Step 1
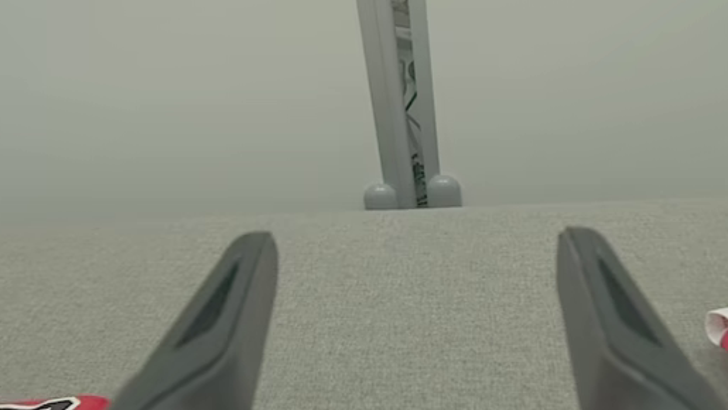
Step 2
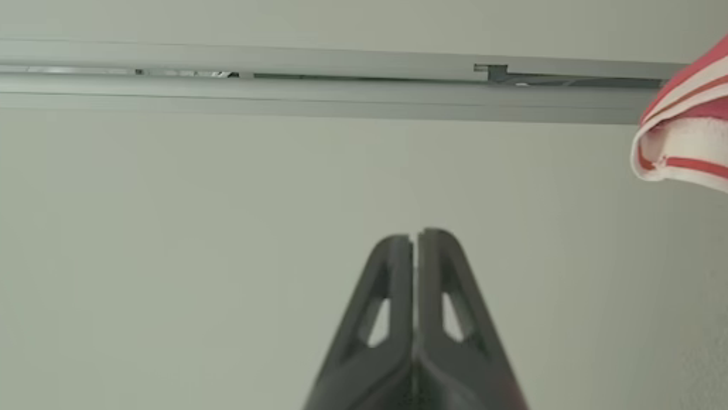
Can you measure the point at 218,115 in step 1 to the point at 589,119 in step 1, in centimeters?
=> 41.2
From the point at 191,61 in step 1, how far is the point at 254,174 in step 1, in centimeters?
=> 14.6
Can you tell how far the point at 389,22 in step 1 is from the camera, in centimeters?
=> 72.5
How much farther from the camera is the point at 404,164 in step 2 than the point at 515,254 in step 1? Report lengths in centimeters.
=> 36.1
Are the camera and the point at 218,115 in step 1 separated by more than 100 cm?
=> No.
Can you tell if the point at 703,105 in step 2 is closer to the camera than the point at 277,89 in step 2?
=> Yes.
